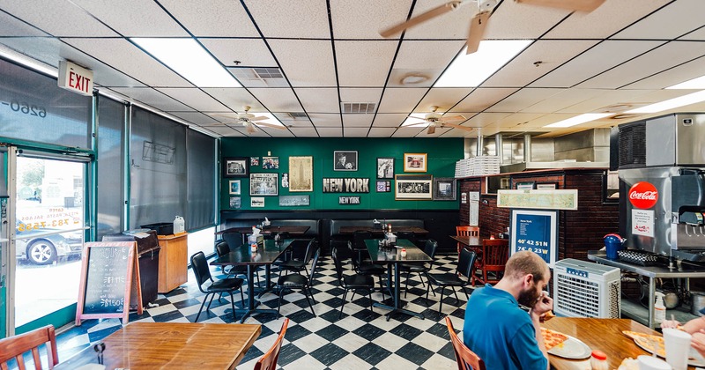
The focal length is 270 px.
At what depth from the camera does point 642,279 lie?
2420 mm

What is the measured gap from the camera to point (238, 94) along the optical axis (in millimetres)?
4062

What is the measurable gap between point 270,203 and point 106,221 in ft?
12.3

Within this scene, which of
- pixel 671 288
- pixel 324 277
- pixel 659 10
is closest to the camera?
pixel 659 10

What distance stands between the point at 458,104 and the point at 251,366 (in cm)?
460

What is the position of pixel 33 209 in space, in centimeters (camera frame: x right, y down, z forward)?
(-382, 29, 318)

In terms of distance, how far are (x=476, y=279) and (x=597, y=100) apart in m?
3.60

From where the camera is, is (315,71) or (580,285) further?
(315,71)

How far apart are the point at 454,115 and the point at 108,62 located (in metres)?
4.86

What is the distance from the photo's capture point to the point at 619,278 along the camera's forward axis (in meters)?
2.12

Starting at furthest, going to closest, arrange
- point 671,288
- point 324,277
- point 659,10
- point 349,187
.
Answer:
point 349,187 > point 324,277 > point 671,288 > point 659,10

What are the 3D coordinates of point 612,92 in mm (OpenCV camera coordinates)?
(3891, -1381, 3986)

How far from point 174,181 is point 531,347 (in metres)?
6.42

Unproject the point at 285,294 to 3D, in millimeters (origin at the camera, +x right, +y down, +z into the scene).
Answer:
(-1117, 1842, 4465)

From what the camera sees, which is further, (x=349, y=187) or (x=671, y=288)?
(x=349, y=187)

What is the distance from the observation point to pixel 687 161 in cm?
229

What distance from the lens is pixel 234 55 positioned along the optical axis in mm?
2842

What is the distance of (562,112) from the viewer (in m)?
4.98

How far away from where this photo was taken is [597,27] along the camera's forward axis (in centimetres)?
235

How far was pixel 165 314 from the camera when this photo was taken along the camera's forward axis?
12.3ft

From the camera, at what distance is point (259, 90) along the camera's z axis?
3.87 m

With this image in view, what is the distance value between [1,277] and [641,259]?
20.3ft

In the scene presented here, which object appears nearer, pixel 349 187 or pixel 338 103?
pixel 338 103
